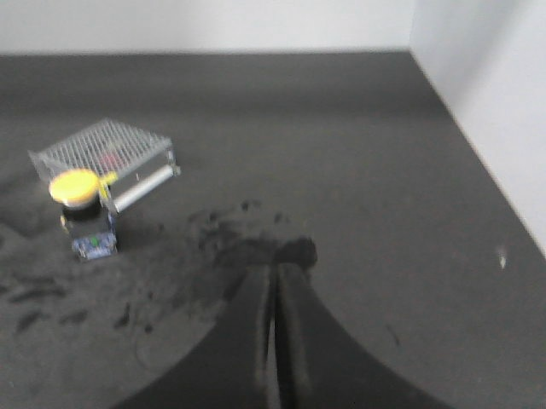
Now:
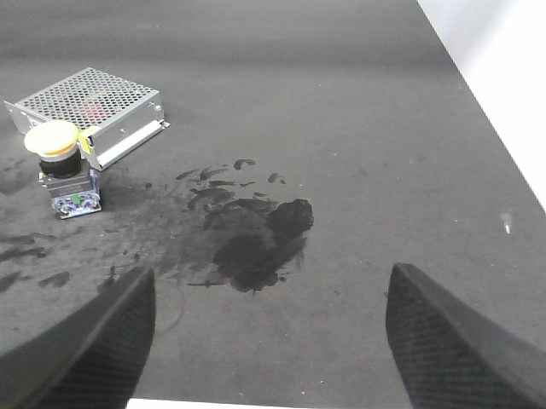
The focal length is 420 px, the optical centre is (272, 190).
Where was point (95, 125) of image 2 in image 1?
[113, 173]
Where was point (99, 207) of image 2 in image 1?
[115, 249]
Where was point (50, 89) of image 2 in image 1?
[71, 140]
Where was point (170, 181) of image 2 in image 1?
[181, 223]
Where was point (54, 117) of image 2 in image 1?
[74, 166]
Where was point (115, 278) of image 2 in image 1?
[130, 315]
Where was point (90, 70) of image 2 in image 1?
[108, 122]
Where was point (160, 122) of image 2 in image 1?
[172, 168]
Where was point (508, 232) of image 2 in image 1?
[504, 265]
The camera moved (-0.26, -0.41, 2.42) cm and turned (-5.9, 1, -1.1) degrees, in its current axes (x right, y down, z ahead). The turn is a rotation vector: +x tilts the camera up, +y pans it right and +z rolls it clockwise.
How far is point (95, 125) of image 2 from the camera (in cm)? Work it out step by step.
Match in image 1: (113, 173)
Lens distortion: small
Without the rotation = (113, 173) rotated by (5.9, -1, 1.1) degrees = (104, 126)
Parallax in x = 104 - 95 = 9 px, too small to triangulate
Depth by eye ≈ 40.3 cm
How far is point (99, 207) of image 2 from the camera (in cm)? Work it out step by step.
Match in image 1: (115, 249)
Lens distortion: small
Without the rotation = (115, 249) rotated by (5.9, -1, 1.1) degrees = (107, 203)
Parallax in x = 107 - 99 = 8 px, too small to triangulate
Depth by eye ≈ 36.8 cm
